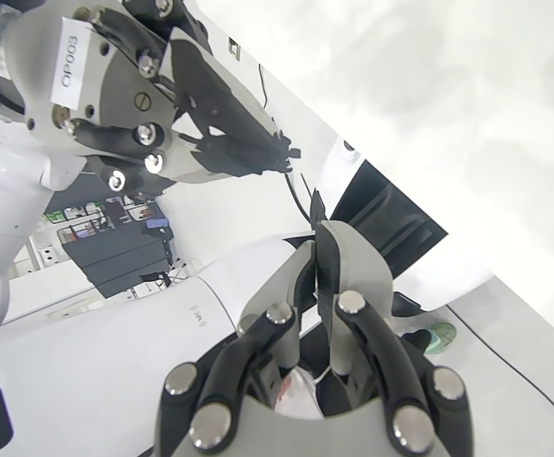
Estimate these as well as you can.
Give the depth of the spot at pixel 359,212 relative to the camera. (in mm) 854 mm
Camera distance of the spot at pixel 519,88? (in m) 0.209 m
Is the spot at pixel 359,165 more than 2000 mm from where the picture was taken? nope
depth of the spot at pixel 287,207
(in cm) 184.6 cm
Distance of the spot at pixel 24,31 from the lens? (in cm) 12.9 cm
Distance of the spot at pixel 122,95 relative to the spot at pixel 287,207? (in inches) 68.0 in
